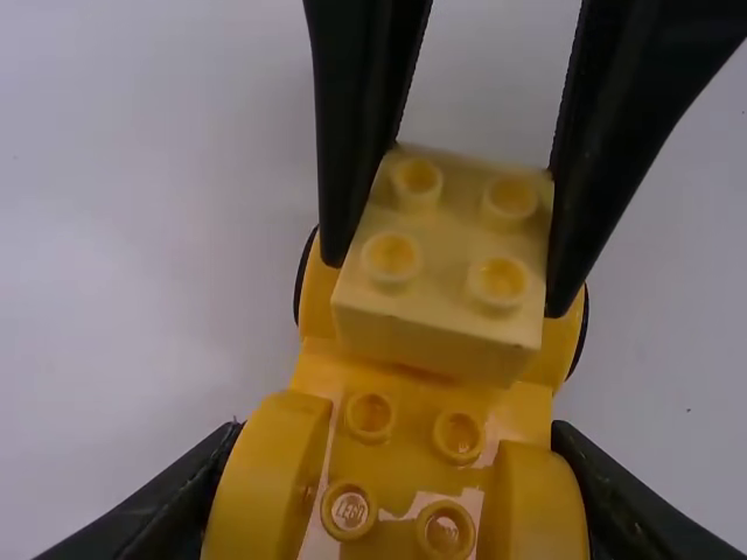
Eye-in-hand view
In a straight line, how far is the light yellow block at 439,292 from the fingertips, in centimetres?

The fingertips are 4.1 cm from the light yellow block at 439,292.

